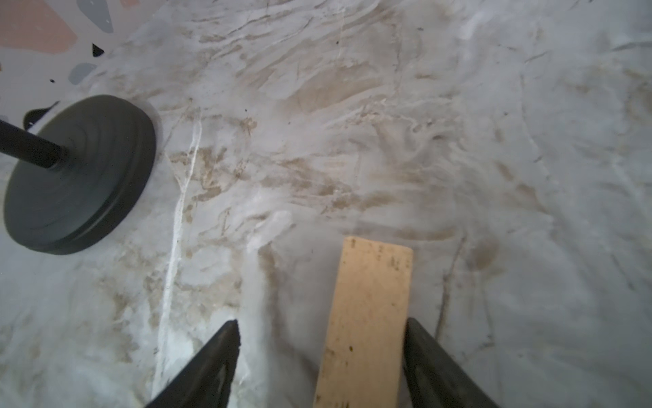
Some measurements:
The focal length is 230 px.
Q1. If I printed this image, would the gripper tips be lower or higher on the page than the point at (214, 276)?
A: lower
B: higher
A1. A

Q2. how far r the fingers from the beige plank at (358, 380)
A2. 21 mm

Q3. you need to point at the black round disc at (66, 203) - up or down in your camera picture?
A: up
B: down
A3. A

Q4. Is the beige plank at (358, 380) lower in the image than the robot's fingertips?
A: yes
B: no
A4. A

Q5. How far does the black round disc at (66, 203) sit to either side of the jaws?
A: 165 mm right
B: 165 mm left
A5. B

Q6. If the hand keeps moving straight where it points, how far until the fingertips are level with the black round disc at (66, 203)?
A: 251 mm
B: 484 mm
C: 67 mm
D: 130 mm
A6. C

